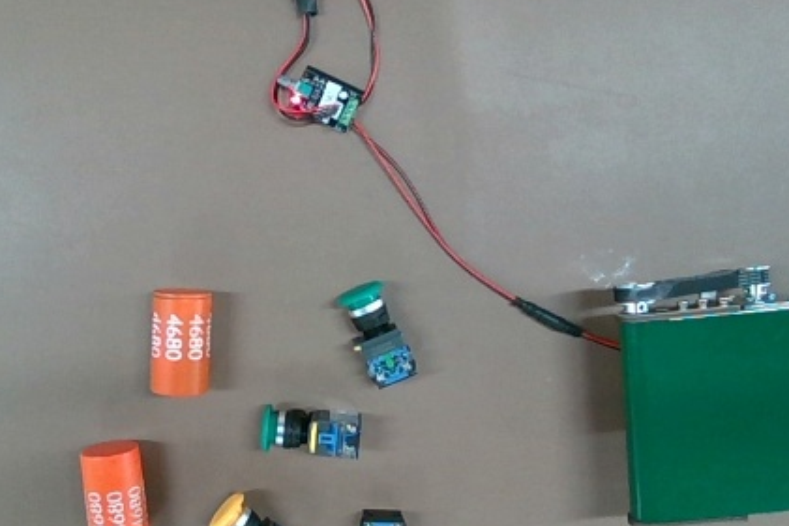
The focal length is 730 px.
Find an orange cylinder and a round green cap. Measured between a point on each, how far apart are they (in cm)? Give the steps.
Orange cylinder: pixel (178, 307), depth ≈ 55.2 cm
Round green cap: pixel (358, 298), depth ≈ 55.5 cm
Offset in the image plane ≈ 13.7 cm
Depth offset = 55.5 − 55.2 = 0.3 cm
Straight-line distance = √(offset in the image plane² + depth offset²) = √(13.7² + 0.3²) = 13.7 cm
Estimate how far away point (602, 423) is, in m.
0.589
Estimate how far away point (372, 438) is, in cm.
60.0
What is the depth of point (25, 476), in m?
0.613
